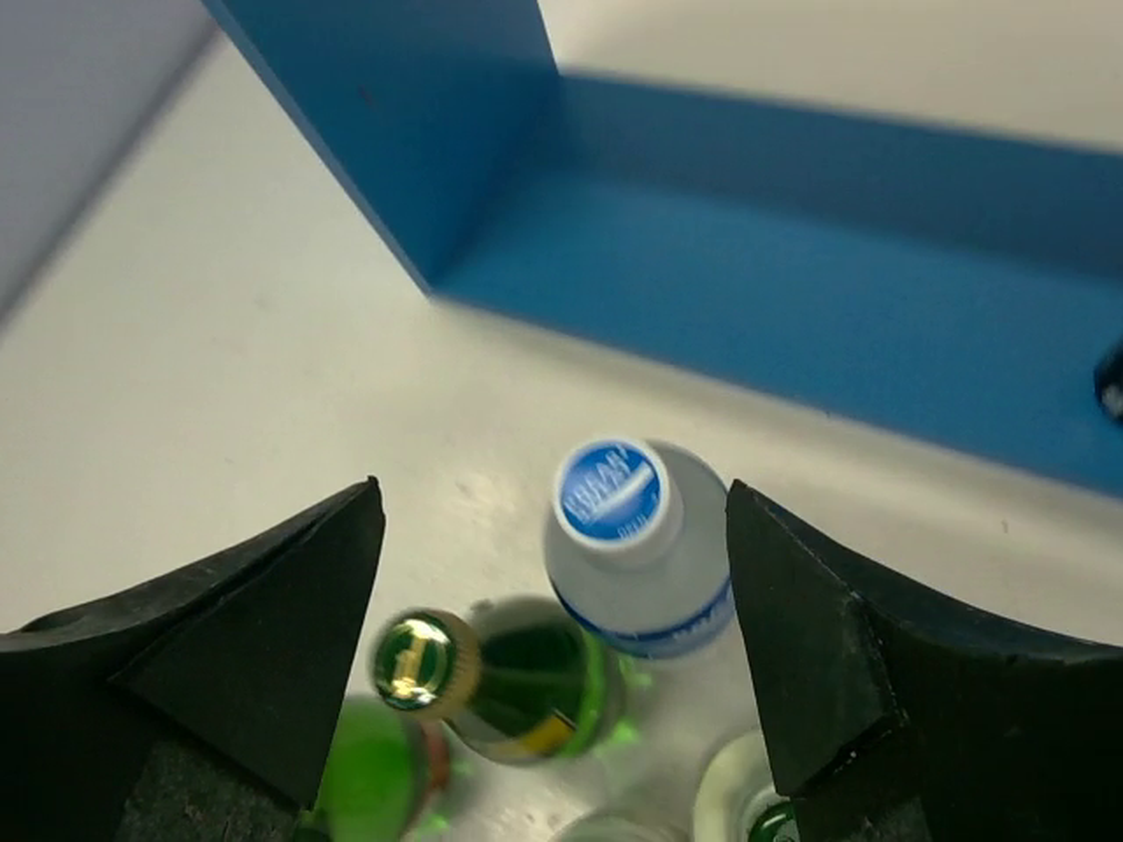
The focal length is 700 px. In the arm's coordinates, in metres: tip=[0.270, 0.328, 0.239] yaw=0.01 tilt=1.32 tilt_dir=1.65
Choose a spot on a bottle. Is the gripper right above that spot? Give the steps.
Bottle: pixel (637, 562)
Spot straight below the gripper: (574, 526)
Gap right in the image: about 0.013 m
Gap up in the image: about -0.005 m
Image right, in the arm's axes = (cos(yaw), sin(yaw)) = (cos(0.01), sin(0.01)) = (1.000, 0.010)
Image up, in the arm's axes = (-sin(yaw), cos(yaw)) = (-0.010, 1.000)
Move = gap right * image right + gap up * image up = 0.013 * (1.000, 0.010) + (-0.005) * (-0.010, 1.000) = (0.013, -0.005) m
New position = tip + move = (0.270, 0.328) + (0.013, -0.005) = (0.283, 0.323) m
Distance to move = sqrt(0.013^2 + (-0.005)^2) = 0.014 m
Lined up (within 0.02 m)? 0.014 < 0.02, so yes
